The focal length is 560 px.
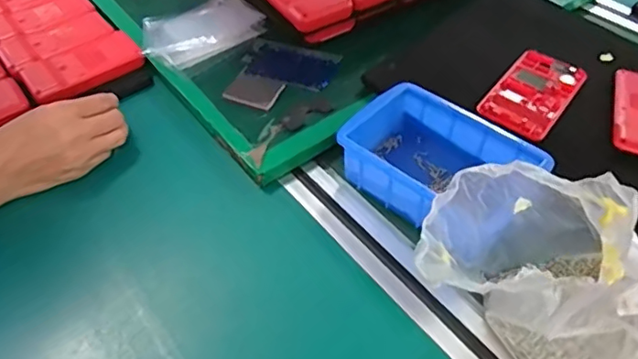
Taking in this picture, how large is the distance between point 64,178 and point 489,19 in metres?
0.49

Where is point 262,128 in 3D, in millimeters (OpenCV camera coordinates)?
(-53, -47, 508)

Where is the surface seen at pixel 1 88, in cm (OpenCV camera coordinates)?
(-32.9, -9.4, 55.3)

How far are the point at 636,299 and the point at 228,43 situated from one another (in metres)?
0.44

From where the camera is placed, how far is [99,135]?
485mm

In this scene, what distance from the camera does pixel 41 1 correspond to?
65.3cm

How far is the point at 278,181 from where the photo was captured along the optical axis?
0.49 meters

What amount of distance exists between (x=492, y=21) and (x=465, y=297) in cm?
36.2

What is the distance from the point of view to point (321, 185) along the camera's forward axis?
493 mm

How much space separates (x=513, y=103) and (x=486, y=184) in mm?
181

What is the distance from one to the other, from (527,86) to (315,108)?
0.662 ft

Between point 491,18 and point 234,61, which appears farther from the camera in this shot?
point 491,18

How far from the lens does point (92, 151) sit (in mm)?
485

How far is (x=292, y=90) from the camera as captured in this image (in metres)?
0.55

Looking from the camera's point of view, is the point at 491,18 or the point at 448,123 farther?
the point at 491,18

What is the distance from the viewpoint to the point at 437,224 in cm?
37.4

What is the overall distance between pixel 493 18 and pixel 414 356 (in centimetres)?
46.2

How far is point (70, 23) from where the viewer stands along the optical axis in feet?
2.08

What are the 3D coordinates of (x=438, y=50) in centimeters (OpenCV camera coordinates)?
(13.1, -14.3, 61.2)

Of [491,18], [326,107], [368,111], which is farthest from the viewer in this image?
[491,18]

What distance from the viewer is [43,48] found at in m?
0.60

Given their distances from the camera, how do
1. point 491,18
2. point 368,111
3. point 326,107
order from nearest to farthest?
point 368,111, point 326,107, point 491,18

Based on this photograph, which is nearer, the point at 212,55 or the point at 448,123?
the point at 448,123
